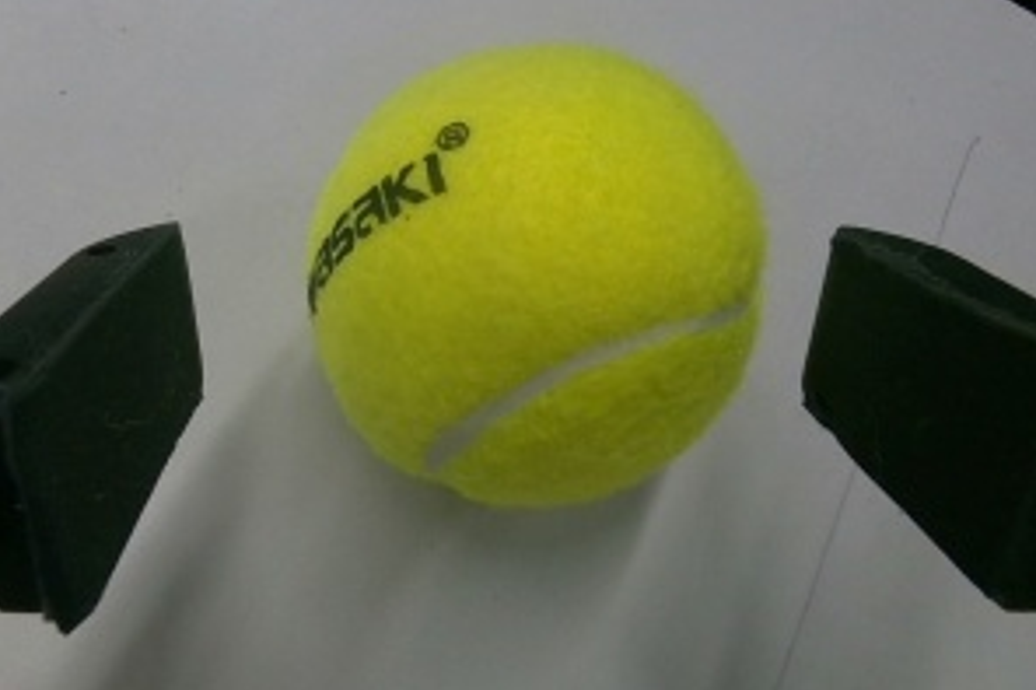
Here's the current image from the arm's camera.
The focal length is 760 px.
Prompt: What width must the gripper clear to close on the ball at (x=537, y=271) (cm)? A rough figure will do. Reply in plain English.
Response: The physical width of the ball at (x=537, y=271) comes out to 6 centimeters.

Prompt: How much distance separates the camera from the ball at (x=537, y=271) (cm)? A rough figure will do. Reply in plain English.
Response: Seen from the camera, the ball at (x=537, y=271) lies at a depth of 8 centimeters.

